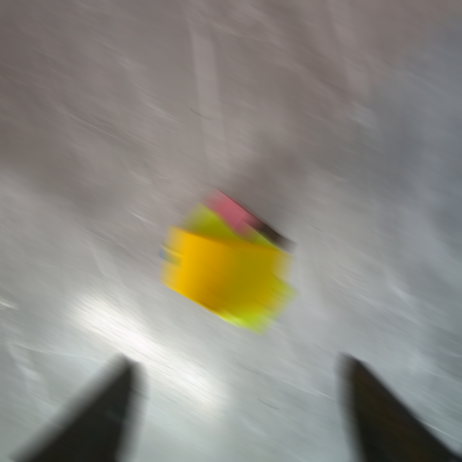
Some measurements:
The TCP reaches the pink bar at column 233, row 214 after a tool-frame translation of 0.003 meters to the left, 0.013 meters up and 0.099 meters forward.
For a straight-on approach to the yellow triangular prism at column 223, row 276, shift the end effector 0.006 meters to the left and 0.021 meters up.
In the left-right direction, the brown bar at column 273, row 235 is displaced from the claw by 0.026 meters to the right.
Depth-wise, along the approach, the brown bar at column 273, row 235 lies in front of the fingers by 0.108 meters.
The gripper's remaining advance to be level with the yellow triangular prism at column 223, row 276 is 0.025 meters.
